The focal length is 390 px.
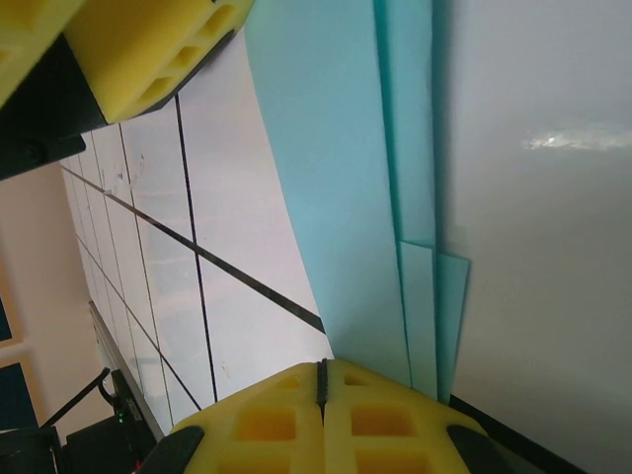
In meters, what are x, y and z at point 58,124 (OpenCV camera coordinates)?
(-0.065, -0.029, 0.097)

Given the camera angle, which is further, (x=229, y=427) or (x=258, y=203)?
(x=258, y=203)

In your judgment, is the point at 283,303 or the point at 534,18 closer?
the point at 534,18

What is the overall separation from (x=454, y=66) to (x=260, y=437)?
71 mm

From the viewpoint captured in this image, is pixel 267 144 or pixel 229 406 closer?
pixel 229 406

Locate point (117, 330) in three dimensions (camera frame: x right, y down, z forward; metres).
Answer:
(-0.223, 0.100, 0.434)

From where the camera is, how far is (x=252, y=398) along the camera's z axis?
72 millimetres

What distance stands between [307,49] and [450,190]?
40mm

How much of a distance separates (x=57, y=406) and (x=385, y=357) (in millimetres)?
781

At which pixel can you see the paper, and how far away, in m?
(326, 178), 0.081 m

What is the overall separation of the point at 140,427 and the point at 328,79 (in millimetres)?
436

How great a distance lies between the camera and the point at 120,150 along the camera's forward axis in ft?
0.77

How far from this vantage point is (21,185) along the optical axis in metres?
0.55

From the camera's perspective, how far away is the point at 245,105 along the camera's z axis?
10.7cm

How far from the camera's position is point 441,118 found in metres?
0.06

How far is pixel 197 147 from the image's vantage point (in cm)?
14.1

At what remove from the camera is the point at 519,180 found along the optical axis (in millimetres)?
53

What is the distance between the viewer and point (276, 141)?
3.66 inches
